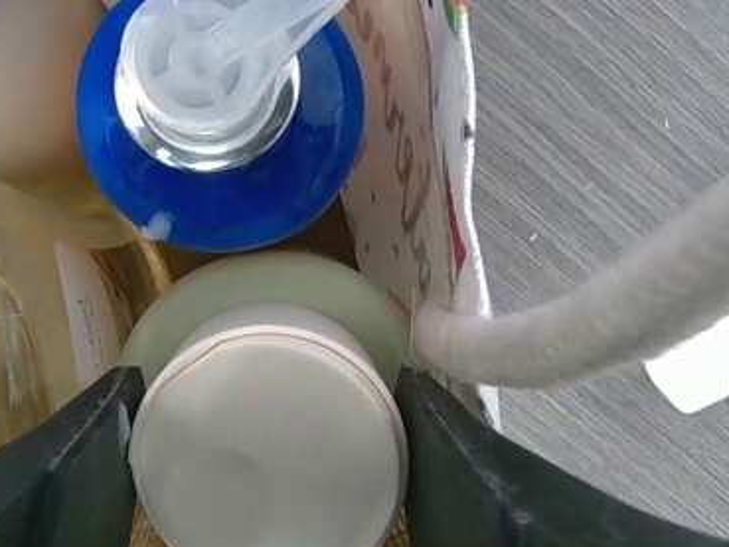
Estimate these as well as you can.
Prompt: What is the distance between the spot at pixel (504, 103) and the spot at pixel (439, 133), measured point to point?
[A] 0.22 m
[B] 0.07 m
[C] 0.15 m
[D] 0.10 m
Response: [C]

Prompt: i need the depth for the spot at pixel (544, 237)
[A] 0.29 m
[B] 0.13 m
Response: [A]

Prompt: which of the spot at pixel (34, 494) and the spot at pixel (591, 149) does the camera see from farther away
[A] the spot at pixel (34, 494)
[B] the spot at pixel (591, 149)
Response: [B]

